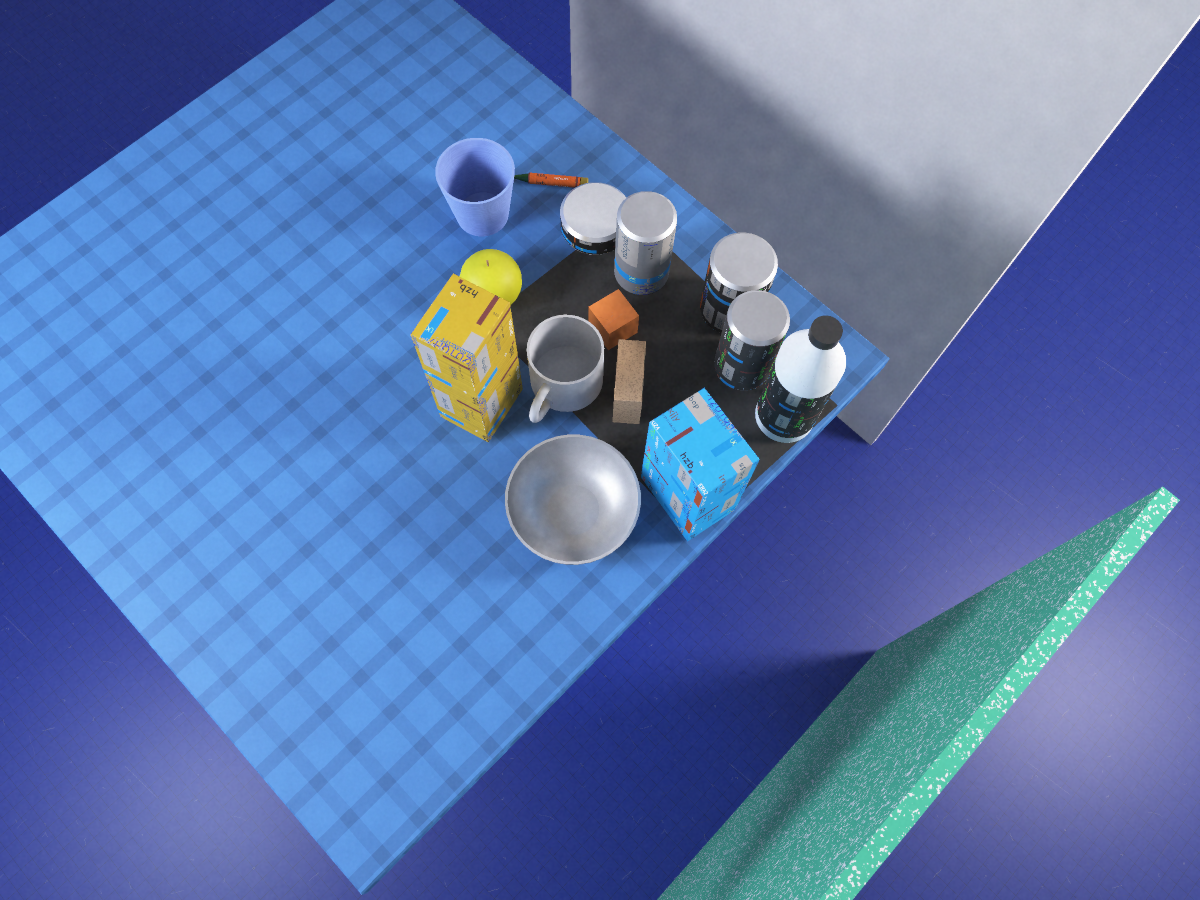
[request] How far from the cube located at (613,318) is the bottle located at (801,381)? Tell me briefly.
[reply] That's roughly 249 mm.
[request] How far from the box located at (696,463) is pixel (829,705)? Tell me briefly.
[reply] That's roughly 1114 mm.
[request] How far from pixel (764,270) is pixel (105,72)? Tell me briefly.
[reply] That's roughly 2044 mm.
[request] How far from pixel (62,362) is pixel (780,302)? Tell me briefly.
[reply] That's roughly 819 mm.
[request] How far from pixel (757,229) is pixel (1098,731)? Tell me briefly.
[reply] That's roughly 1153 mm.
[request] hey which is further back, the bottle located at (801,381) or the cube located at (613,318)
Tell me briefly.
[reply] I'd go with the cube.
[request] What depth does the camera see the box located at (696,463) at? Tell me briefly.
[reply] Approximately 928 mm.
